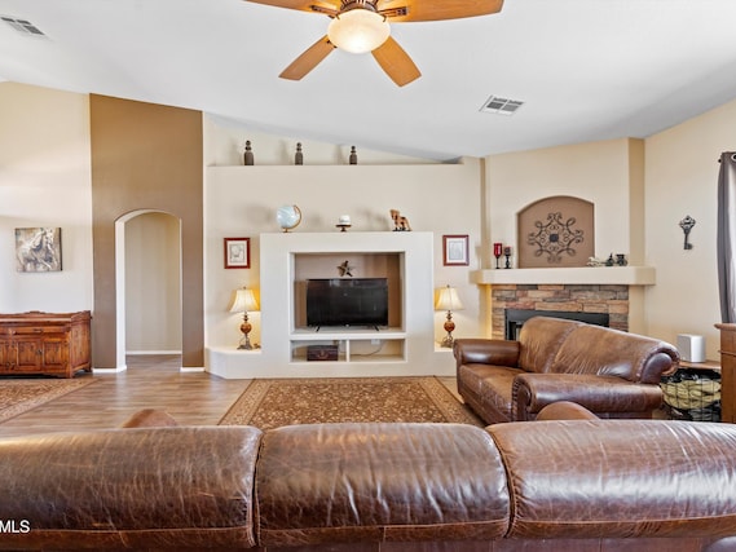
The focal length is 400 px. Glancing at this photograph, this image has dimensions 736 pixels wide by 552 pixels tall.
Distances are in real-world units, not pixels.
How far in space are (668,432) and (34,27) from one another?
5.59m

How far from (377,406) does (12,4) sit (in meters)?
4.91

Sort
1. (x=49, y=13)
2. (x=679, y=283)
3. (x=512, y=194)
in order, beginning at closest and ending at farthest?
1. (x=49, y=13)
2. (x=679, y=283)
3. (x=512, y=194)

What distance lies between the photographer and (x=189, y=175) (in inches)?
206

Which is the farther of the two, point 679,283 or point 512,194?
point 512,194

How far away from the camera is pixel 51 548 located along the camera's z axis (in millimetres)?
783

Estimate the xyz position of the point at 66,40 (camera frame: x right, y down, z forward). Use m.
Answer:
(-2.99, -2.33, 3.82)

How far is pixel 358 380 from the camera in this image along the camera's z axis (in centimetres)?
477

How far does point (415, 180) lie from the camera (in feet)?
17.9

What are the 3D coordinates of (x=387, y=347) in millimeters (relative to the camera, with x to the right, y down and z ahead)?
(260, 984, 5533)

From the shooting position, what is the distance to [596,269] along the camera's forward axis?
4.63 m

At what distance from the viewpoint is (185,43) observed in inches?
137

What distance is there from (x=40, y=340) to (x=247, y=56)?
4.30 m

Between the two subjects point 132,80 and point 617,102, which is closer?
point 617,102

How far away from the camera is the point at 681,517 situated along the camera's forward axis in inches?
33.0

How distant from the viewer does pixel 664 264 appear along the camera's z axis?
437 cm

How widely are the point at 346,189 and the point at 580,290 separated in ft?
10.4

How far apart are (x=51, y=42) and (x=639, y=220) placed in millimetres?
6552

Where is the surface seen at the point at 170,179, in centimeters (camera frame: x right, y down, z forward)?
(-267, -131, 525)

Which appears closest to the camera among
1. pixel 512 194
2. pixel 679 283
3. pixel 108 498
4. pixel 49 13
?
pixel 108 498

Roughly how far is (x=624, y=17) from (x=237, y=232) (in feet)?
14.8

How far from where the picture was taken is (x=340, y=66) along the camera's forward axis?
3.52m
